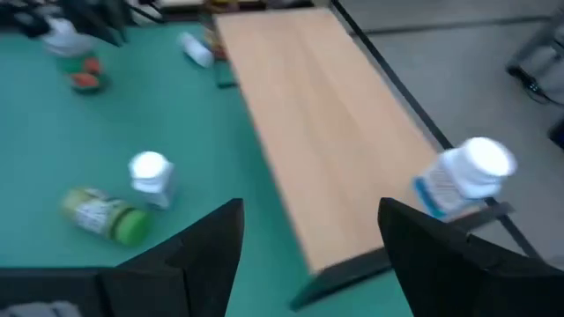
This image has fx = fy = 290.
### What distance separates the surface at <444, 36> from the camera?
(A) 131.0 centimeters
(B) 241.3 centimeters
B

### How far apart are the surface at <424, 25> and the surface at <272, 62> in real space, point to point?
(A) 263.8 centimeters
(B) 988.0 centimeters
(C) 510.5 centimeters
A

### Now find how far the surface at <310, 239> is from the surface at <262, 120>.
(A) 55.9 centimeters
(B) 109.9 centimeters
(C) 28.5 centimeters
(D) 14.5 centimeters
D

